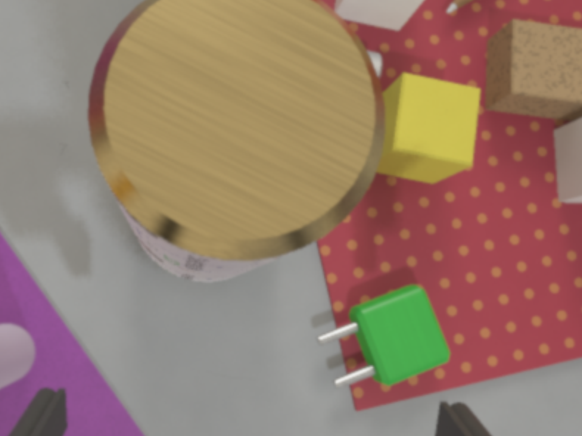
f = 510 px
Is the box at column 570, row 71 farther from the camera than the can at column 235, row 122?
Yes.
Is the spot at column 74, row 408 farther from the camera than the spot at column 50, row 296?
Yes.
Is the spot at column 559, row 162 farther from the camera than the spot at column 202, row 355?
Yes.
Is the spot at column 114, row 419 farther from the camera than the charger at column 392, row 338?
Yes.
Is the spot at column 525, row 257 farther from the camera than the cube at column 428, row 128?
Yes.
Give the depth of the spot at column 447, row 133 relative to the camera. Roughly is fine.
22 centimetres.
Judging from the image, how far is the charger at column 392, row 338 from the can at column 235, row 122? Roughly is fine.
14 centimetres.
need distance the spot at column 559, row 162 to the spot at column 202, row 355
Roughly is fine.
19 centimetres.
